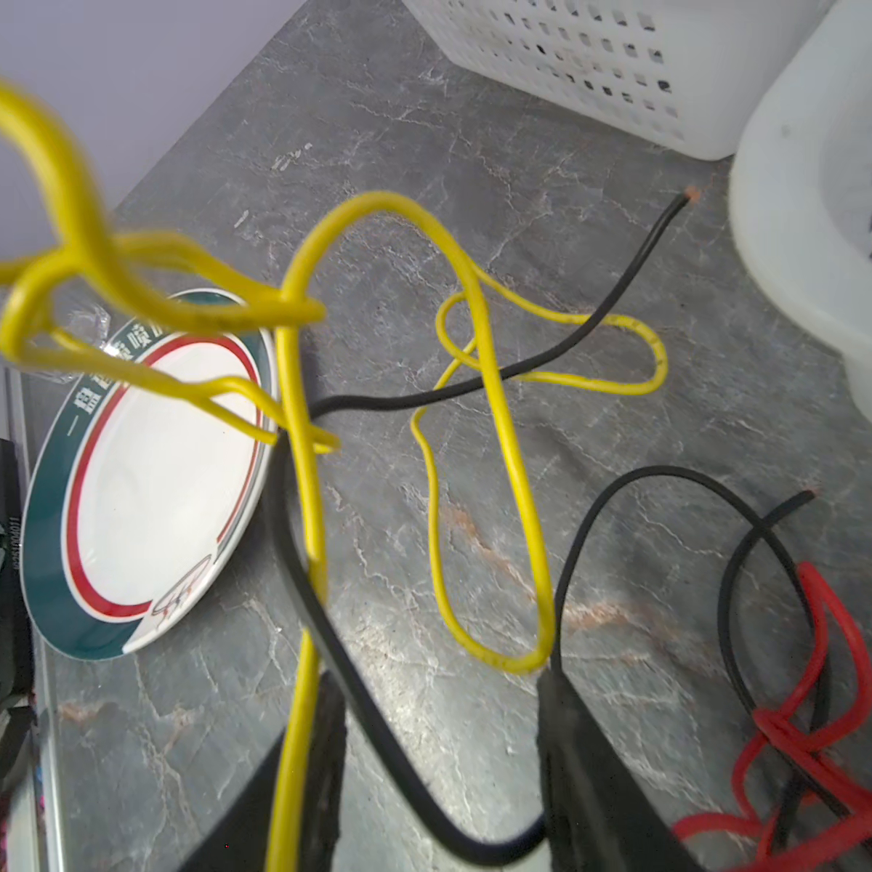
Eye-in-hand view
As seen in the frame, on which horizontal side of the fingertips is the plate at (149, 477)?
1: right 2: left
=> 2
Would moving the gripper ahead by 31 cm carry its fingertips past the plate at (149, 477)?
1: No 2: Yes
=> 2
